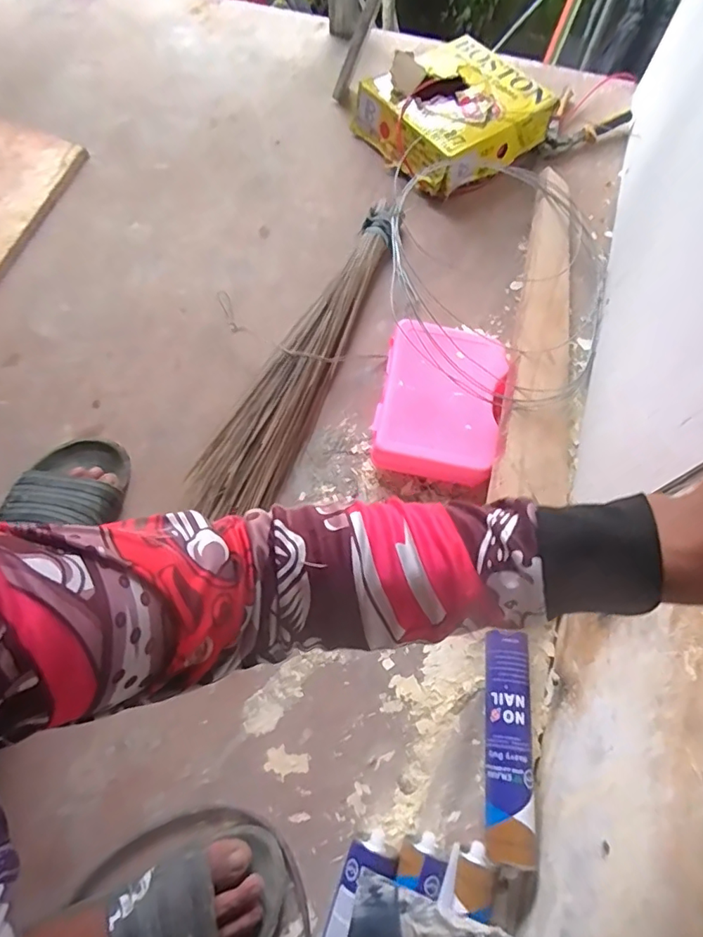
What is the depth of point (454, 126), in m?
0.864
